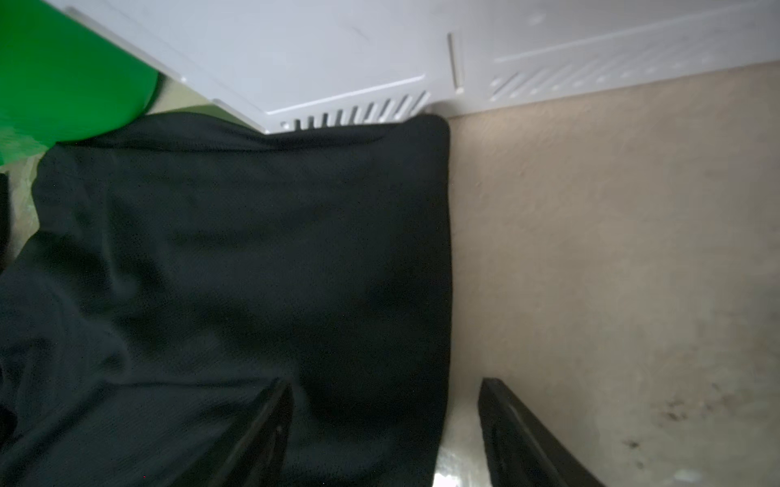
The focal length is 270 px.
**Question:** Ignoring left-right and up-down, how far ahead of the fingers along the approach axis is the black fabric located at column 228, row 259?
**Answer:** Along the gripper's pointing direction, the black fabric located at column 228, row 259 lies ahead of the fingertips by 5.6 centimetres.

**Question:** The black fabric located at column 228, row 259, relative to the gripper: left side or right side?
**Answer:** Relative to the gripper, the black fabric located at column 228, row 259 is on the left.

